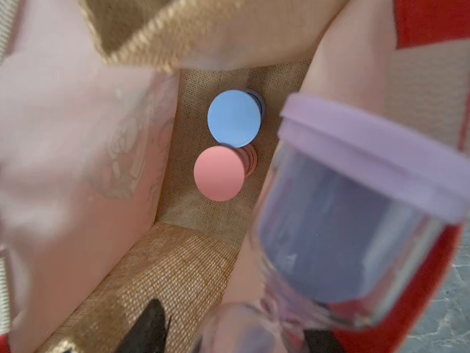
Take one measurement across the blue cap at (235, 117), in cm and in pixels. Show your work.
Real size ≈ 4.2 cm
Opposite edges: (208, 111), (260, 124)
Size in pixels = √((260 - 208)² + (124 - 111)²) = 54 px
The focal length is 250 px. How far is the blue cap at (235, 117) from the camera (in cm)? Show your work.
Depth = focal length · real size / size in pixels = 250 · 4.2 / 54 = 19.4 cm
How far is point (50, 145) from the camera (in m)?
0.142
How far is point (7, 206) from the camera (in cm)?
12.5
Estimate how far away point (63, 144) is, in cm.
15.0
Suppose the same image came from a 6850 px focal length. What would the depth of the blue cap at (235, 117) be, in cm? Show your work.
Depth = focal length · real size / size in pixels = 6850 · 4.2 / 54 = 532.8 cm
